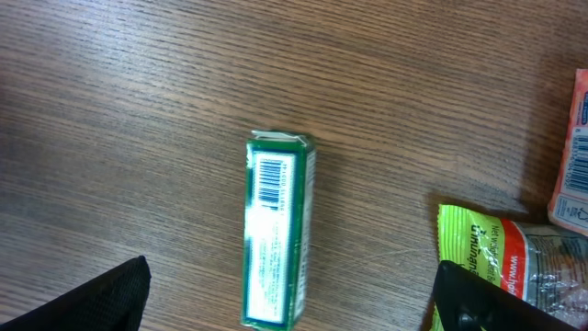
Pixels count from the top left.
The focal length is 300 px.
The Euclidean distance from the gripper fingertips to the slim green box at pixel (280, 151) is 0.050 m.
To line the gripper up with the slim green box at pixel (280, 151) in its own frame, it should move 0.004 m to the left and 0.025 m up.
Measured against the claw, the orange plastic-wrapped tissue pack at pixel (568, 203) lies right.
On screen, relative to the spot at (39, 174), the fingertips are lower.
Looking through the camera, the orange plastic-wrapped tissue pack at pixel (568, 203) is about 0.138 m away.
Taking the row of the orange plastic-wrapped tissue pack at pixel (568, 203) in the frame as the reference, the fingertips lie below it.
